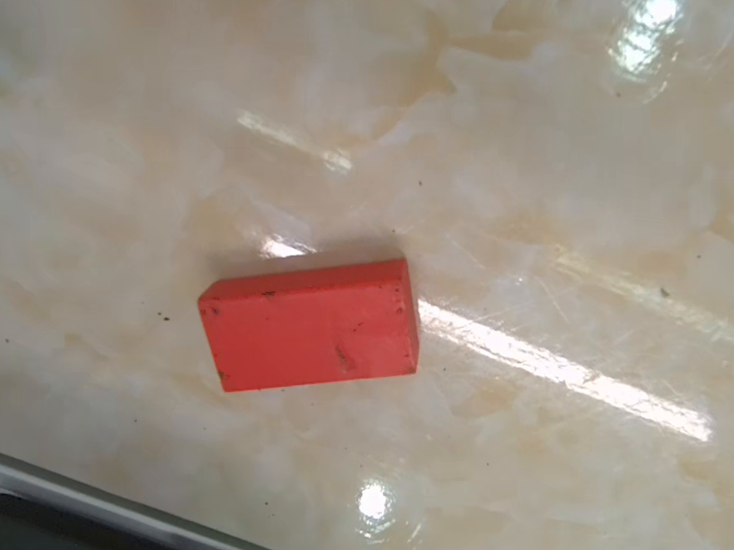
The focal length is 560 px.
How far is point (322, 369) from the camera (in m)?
0.168
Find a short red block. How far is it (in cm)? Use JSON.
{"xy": [312, 326], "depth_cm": 16.2}
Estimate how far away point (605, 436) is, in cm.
18.9
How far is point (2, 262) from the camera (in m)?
0.175
